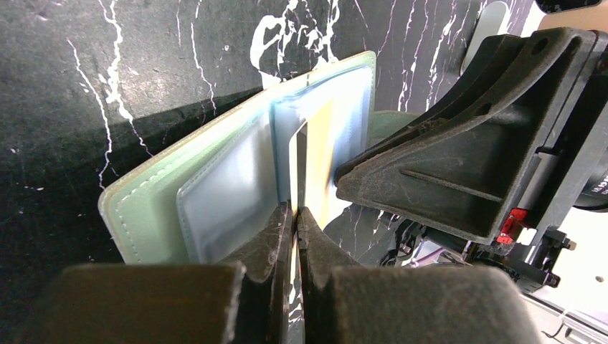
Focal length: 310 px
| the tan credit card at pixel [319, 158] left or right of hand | right |
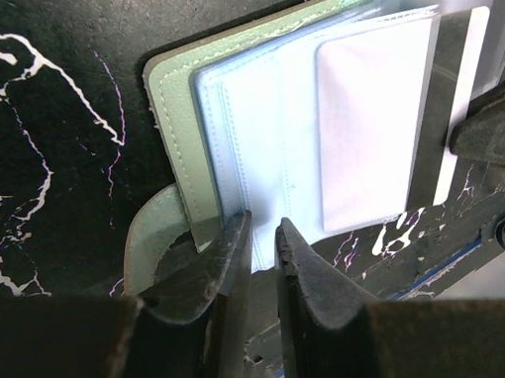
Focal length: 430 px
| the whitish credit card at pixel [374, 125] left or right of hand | right |
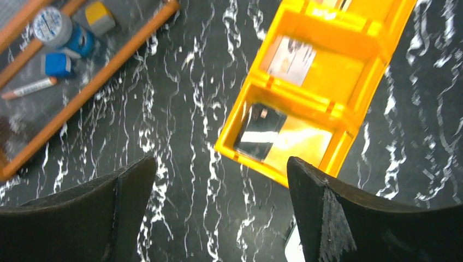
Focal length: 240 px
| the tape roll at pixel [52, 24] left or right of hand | left |
